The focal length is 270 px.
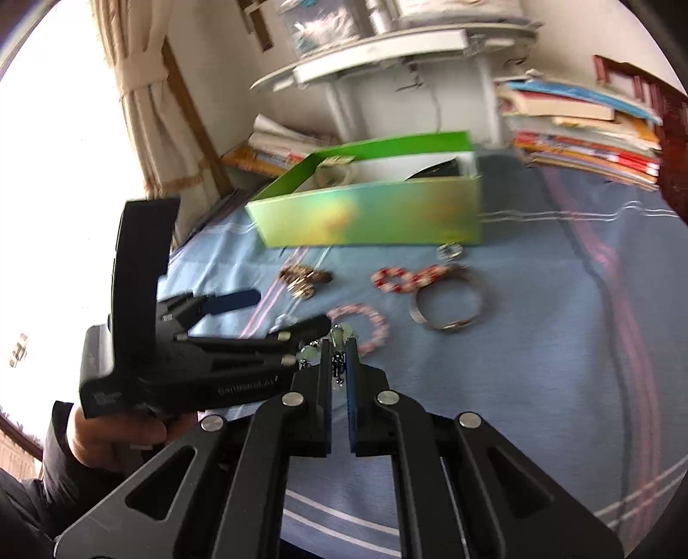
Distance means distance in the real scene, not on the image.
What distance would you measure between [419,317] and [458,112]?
0.538 metres

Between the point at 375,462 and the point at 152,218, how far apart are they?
17.3 centimetres

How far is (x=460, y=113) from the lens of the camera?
475 mm

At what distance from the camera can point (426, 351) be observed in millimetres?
176

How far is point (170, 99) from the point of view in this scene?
15.11 inches

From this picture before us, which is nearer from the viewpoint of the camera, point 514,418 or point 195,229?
point 514,418

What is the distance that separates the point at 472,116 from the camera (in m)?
0.465

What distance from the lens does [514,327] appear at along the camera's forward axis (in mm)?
162

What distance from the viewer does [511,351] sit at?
150 millimetres

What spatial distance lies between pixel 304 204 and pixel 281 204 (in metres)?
0.031

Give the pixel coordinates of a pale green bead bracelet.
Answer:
(340, 340)

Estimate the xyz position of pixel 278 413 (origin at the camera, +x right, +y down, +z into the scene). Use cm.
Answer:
(-1.7, 3.7, 6.6)

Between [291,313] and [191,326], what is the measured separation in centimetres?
9.9

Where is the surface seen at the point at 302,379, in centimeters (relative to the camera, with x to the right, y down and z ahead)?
(-1.4, 3.7, 9.2)

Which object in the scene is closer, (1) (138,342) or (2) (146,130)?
(1) (138,342)

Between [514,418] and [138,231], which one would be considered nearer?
[138,231]

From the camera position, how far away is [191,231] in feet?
1.786

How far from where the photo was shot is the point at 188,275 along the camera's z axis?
392 millimetres
